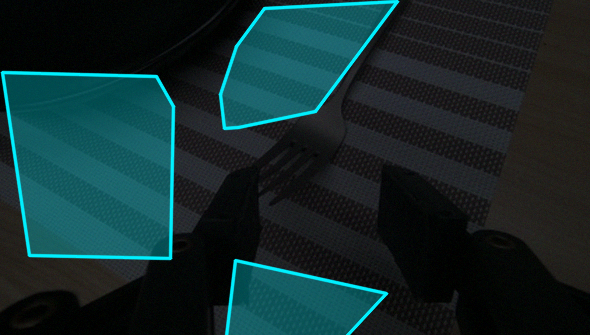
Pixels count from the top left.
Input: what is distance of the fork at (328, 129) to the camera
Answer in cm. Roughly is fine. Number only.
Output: 14
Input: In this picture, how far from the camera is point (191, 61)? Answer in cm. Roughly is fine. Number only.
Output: 17
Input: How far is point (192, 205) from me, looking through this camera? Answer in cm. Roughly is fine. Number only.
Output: 13
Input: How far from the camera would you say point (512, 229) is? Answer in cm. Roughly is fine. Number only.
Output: 12
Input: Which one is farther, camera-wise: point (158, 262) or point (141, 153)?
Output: point (141, 153)
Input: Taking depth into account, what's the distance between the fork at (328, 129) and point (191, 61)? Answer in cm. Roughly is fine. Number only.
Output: 9
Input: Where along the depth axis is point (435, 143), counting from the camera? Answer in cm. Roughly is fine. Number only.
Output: 13
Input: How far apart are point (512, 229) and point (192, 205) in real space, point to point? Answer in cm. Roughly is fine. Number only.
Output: 13
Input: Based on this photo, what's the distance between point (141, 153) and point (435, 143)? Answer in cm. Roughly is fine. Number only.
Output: 14
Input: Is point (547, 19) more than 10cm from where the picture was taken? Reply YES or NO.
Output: YES
